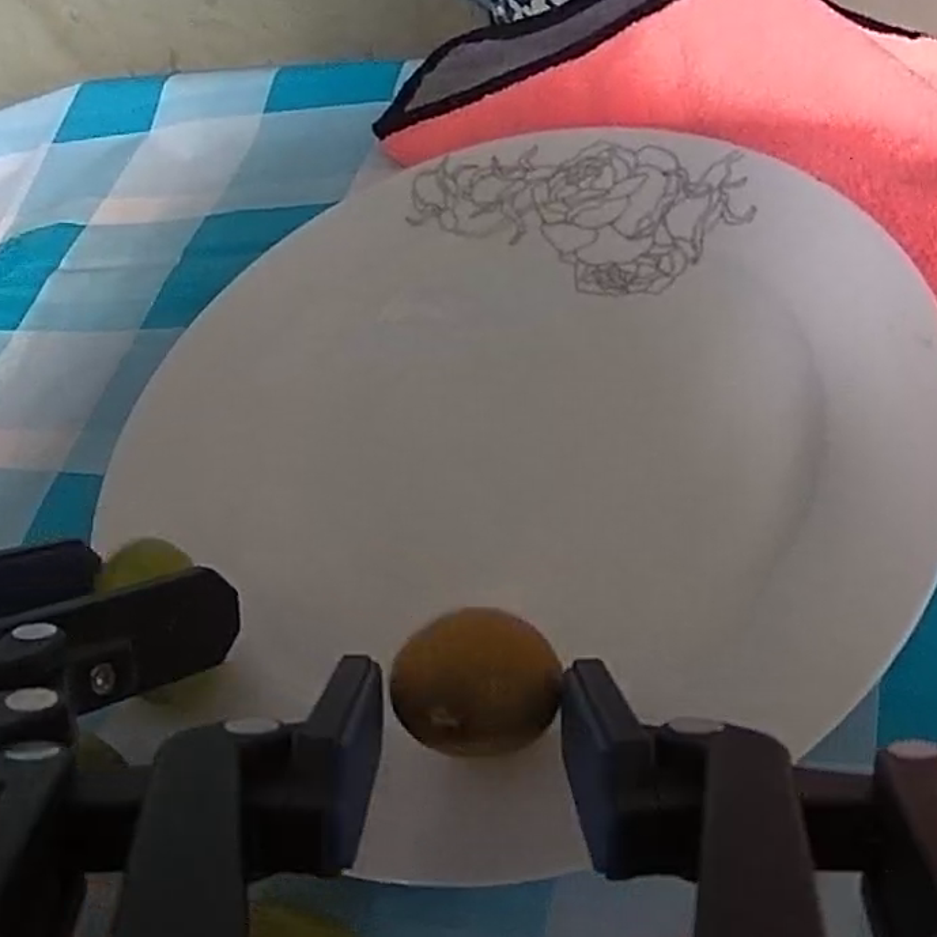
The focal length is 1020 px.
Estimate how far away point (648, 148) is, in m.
0.267
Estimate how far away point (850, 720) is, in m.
0.179
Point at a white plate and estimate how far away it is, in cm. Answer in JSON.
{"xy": [631, 392], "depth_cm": 23.1}
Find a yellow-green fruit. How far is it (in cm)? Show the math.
Position in the image: (473, 686)
Edge pixels: (475, 608), (475, 755)
Size in pixels = 755 - 608 = 147 px
Real size ≈ 2.2 cm
Depth = focal length · real size / size in pixels = 1020 · 2.2 / 147 = 15.3 cm
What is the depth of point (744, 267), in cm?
23.8
